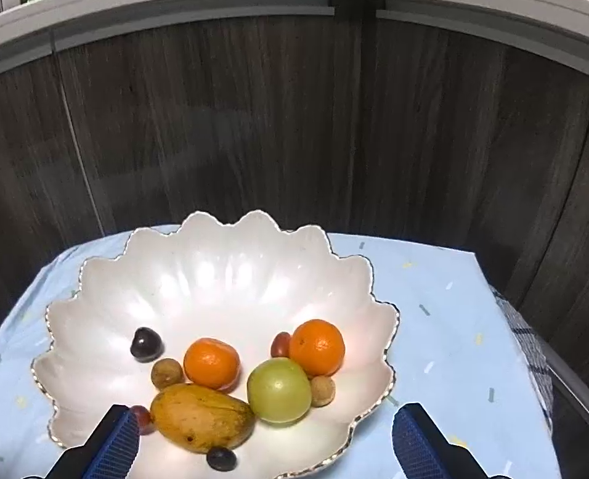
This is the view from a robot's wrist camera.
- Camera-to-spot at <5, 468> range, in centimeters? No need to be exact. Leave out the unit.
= 20
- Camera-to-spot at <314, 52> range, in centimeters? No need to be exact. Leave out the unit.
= 53
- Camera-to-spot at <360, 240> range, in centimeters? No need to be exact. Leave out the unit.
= 46
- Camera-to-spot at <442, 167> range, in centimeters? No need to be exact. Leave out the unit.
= 49
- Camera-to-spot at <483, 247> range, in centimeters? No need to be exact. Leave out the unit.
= 46
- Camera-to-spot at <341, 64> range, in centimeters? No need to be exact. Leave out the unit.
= 56
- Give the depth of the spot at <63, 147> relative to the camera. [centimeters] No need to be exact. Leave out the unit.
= 43
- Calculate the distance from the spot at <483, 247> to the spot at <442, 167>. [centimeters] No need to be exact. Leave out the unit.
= 12
